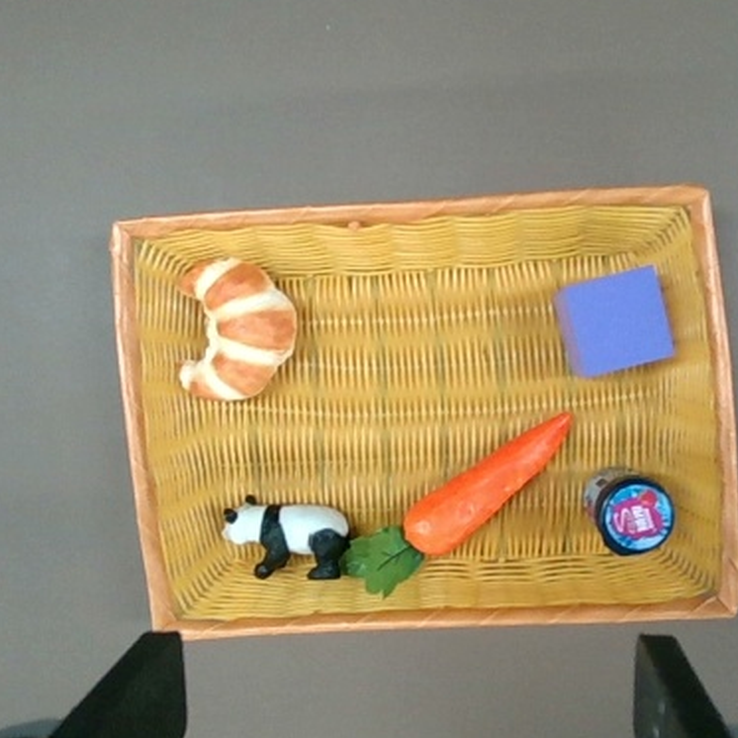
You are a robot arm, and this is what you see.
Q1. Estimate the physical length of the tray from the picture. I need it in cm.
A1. 39.9 centimeters.

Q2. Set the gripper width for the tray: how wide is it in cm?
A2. 27.7 centimeters.

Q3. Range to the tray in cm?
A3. 52.0 centimeters.

